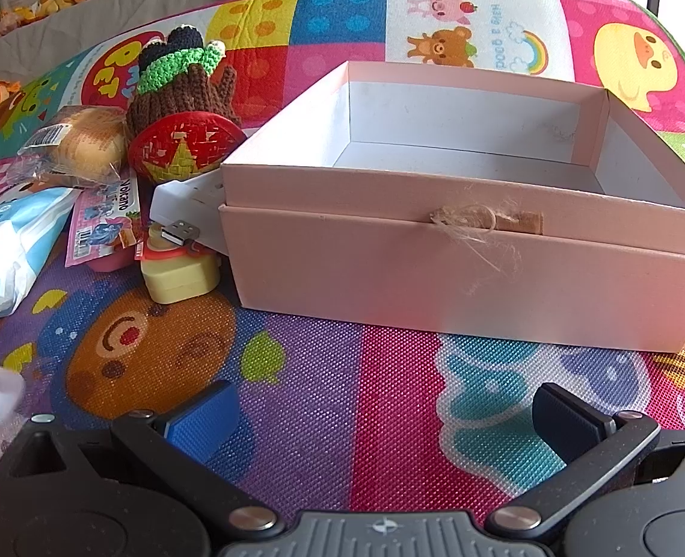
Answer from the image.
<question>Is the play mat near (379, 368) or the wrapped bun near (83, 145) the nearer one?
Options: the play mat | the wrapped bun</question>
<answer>the play mat</answer>
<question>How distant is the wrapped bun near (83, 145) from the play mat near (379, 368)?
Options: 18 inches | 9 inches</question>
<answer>9 inches</answer>
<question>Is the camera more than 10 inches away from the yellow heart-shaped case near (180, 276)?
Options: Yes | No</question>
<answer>No</answer>
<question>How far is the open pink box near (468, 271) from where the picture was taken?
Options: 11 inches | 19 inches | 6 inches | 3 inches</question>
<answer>6 inches</answer>
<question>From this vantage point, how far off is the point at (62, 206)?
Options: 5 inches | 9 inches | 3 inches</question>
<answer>9 inches</answer>
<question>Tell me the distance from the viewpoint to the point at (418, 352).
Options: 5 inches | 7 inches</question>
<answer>7 inches</answer>
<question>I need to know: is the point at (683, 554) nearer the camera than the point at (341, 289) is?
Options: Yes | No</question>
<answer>Yes</answer>
